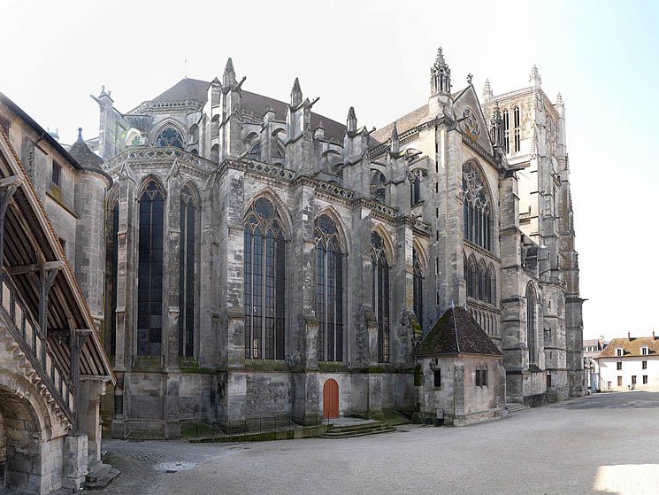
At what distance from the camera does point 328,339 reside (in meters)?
27.6

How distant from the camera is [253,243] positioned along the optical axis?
25261mm

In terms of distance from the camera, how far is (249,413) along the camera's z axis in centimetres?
2325

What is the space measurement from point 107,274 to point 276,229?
7.37 m

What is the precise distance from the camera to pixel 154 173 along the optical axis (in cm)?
2370

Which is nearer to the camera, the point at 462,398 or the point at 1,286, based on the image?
the point at 1,286

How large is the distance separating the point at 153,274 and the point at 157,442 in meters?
6.42

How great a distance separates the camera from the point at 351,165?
30108 mm

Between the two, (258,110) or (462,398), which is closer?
(462,398)

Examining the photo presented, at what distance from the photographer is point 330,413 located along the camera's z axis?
2603cm

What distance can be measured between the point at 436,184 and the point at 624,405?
68.1 ft

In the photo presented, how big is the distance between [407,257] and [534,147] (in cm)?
3027

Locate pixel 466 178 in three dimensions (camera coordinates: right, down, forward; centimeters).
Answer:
(902, -454, 3864)

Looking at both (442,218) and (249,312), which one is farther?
(442,218)

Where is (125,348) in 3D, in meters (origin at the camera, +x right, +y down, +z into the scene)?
(-7.73, 3.81, 22.05)

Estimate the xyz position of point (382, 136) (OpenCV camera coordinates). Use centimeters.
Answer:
(396, -825, 4374)

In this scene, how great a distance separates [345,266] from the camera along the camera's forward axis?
1145 inches

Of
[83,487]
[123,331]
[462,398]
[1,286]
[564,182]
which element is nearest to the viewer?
[1,286]

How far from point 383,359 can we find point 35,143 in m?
20.2

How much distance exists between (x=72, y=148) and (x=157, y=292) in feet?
21.4

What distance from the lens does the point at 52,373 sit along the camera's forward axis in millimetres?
11998

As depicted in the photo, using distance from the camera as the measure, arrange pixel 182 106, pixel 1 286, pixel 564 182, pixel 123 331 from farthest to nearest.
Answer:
pixel 564 182, pixel 182 106, pixel 123 331, pixel 1 286

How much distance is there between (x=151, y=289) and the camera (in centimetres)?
2308
